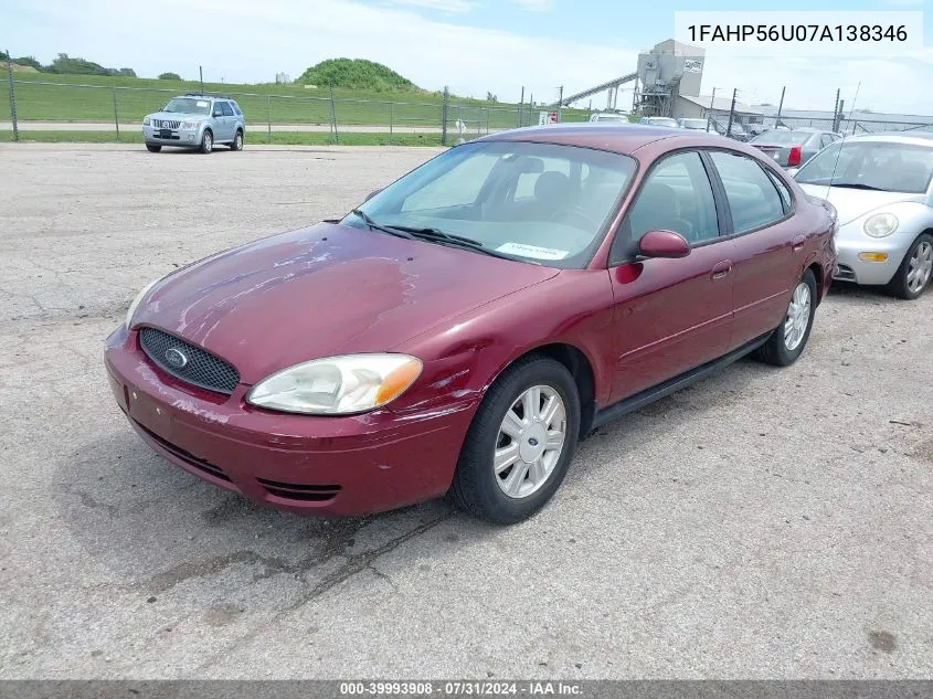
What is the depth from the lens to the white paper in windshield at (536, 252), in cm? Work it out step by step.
Edge pixels: (498, 246), (566, 256)
Actual span across the line of sight ≈ 30.2 cm
Span in pixels = sqrt((566 - 498)^2 + (256 - 246)^2) = 69 px
Focal length ≈ 790 px
Distance = focal length * actual span / span in pixels = 790 * 30.2 / 69 = 345.8 cm
